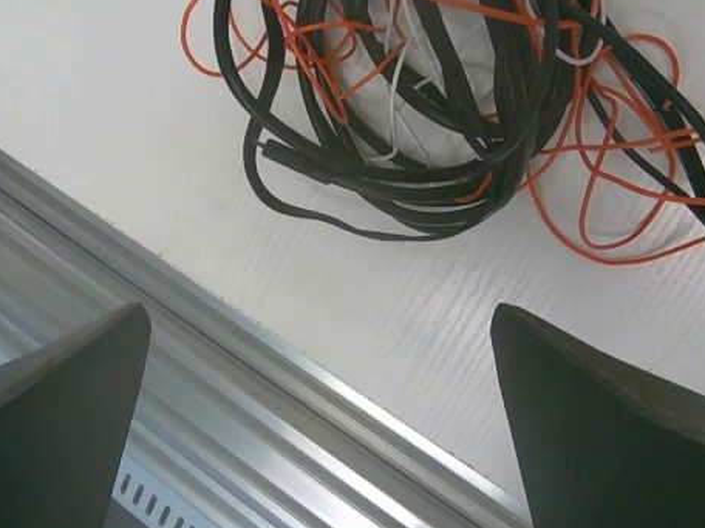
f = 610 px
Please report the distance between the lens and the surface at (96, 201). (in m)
0.35

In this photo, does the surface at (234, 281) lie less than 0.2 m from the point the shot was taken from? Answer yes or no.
No.

